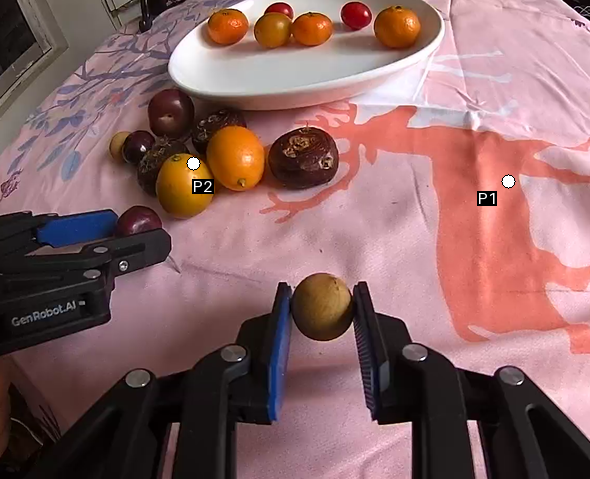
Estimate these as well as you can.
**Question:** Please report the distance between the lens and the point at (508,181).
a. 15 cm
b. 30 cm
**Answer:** a

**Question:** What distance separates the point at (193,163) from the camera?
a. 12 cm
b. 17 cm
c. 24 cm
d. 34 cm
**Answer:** b

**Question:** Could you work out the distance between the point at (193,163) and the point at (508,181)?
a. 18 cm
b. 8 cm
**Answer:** a

